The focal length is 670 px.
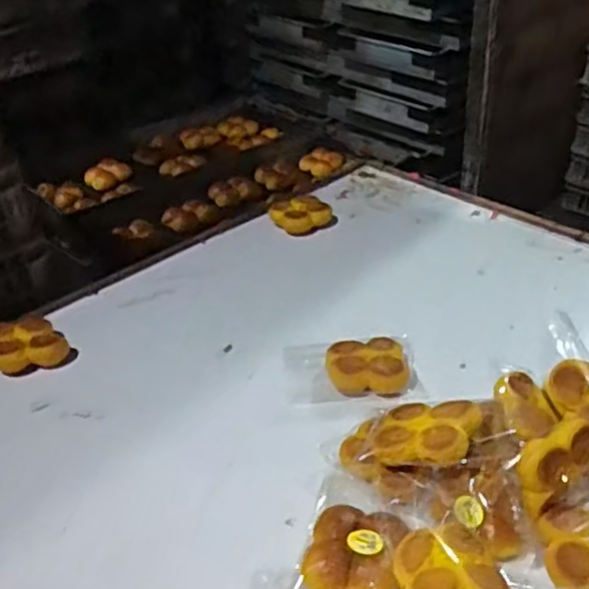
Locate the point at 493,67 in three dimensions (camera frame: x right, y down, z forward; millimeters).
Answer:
(453, -505, 1549)

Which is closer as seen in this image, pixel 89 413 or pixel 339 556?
pixel 339 556

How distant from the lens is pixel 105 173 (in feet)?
6.313

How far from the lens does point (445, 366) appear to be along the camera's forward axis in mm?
989

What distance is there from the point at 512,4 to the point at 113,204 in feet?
3.274

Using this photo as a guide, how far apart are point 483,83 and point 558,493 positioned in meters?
1.083

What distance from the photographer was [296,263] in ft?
4.182

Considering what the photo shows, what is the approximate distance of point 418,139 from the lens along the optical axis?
71.59 inches

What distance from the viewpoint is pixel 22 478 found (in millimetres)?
870

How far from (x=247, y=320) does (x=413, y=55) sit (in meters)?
0.940

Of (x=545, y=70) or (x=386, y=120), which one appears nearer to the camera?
(x=545, y=70)

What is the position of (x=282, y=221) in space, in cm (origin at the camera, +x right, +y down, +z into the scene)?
(-1.9, -13.8, 135.9)

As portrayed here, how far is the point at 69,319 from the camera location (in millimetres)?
1149

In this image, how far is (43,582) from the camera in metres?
0.749

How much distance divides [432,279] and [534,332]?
22.7cm

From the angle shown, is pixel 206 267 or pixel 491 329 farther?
pixel 206 267

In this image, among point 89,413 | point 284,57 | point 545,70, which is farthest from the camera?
point 284,57

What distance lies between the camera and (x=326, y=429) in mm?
896

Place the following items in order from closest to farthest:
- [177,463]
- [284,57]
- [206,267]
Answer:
[177,463]
[206,267]
[284,57]

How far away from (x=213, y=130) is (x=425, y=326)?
47.75 inches

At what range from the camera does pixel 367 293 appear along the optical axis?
3.861 ft

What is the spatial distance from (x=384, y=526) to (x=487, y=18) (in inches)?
45.64

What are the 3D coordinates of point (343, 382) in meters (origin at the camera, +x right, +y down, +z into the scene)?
(0.070, 0.126, 0.939)
